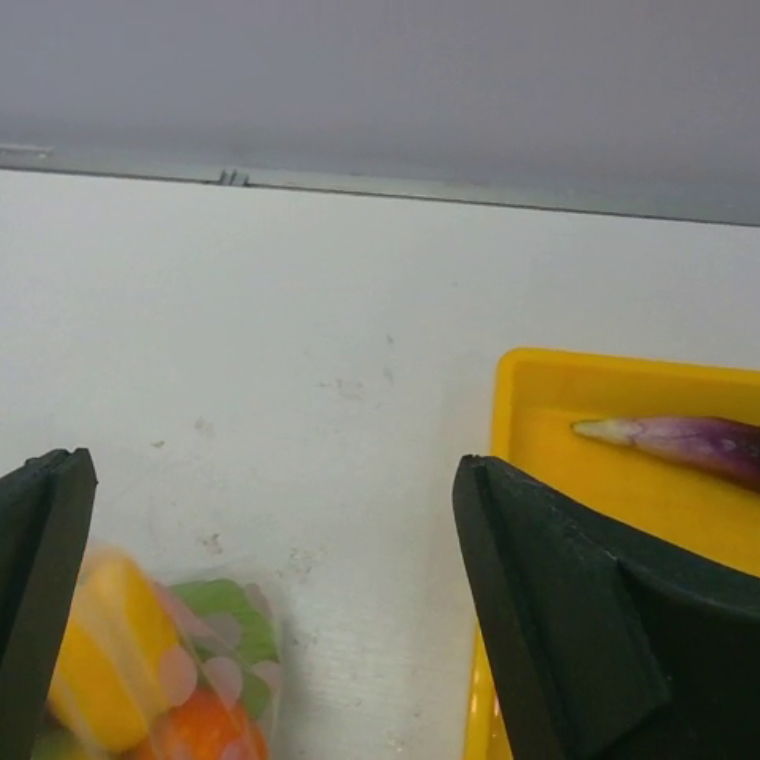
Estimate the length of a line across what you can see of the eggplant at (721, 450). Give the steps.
True span: about 4.0 cm
Edge pixels: (713, 477), (732, 420)
Apparent span = sqrt((732 - 713)^2 + (477 - 420)^2) = 60 px
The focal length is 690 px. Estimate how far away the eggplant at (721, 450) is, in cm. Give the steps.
Distance = focal length * true span / apparent span = 690 * 4.0 / 60 = 46.0 cm
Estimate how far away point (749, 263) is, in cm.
55.6
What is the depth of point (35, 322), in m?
0.637
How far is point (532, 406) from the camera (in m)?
0.512
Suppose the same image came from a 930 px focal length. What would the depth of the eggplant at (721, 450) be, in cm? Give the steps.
Distance = focal length * true span / apparent span = 930 * 4.0 / 60 = 62.0 cm
